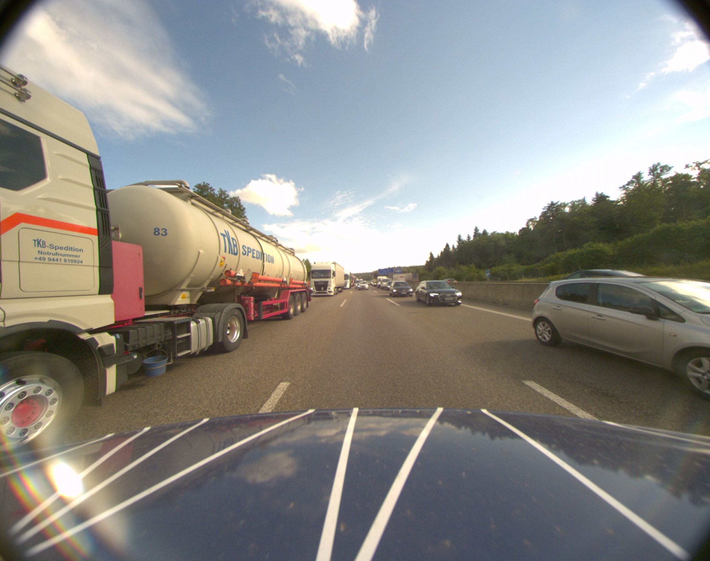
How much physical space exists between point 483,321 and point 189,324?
9.24 m

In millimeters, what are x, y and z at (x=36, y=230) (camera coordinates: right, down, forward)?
(-2963, -485, 2306)

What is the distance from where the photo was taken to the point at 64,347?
97.8 inches

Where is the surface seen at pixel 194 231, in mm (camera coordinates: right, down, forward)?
(-3155, -1008, 4864)

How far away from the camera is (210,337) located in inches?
197

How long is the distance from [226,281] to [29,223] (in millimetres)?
3442

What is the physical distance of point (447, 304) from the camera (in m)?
13.7

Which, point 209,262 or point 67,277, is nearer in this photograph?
point 67,277

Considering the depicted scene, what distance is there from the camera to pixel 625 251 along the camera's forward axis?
111 feet

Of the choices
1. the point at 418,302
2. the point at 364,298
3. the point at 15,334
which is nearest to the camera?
the point at 15,334

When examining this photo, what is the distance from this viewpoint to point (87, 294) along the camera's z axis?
273cm

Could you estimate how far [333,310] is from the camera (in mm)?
14442

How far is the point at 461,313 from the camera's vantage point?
11.5 meters

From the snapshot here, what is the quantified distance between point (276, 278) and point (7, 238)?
7.49 meters

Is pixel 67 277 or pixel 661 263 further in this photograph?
pixel 661 263

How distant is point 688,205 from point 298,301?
10198cm

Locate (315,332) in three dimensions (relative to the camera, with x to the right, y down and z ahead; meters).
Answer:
(-1.36, 1.63, 8.23)

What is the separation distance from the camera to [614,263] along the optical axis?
1455 inches

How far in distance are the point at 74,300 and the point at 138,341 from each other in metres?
1.17

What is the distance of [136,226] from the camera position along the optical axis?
14.0 ft

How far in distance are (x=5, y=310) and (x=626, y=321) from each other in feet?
23.3

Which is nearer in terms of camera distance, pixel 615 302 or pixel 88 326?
pixel 88 326

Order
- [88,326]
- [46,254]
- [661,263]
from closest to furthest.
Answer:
[46,254] → [88,326] → [661,263]
